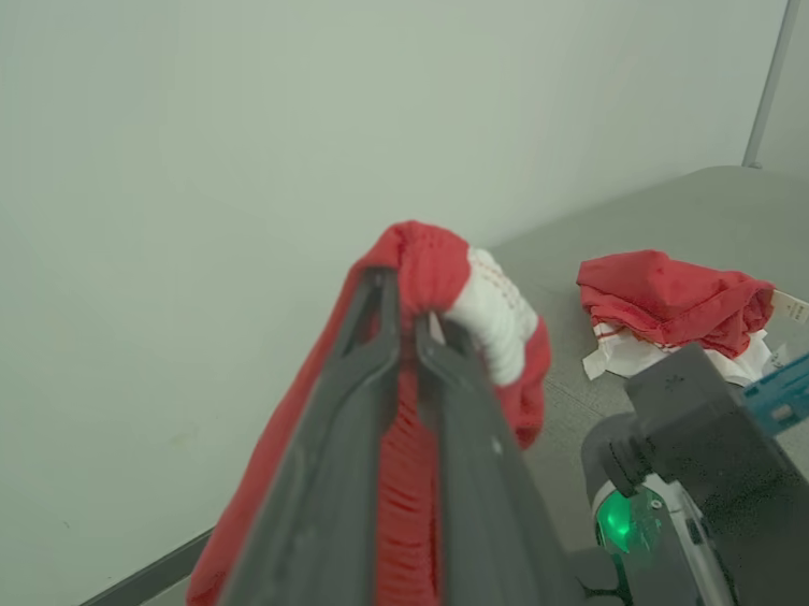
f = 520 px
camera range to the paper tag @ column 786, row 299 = 0.440 meters
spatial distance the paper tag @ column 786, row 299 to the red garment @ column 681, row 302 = 0.087 meters
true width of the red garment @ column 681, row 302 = 0.076 meters
